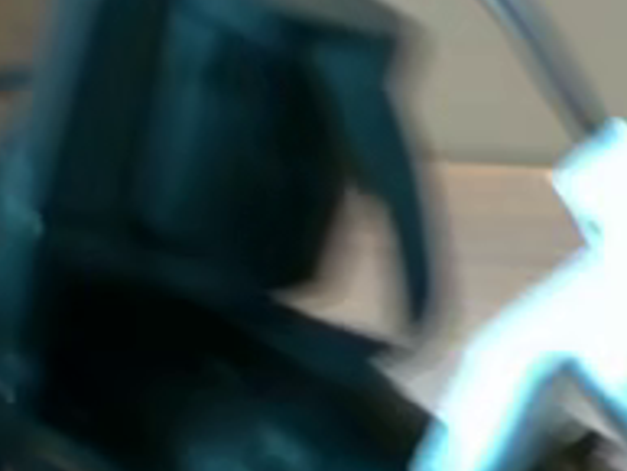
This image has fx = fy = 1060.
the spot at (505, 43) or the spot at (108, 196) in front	The spot at (108, 196)
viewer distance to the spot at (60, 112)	20.5 centimetres
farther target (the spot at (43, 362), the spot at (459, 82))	The spot at (459, 82)
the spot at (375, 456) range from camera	20.4 centimetres
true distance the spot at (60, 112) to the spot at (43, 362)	4.7 centimetres
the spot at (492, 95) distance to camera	80.8 centimetres
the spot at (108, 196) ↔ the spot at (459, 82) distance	63.7 centimetres
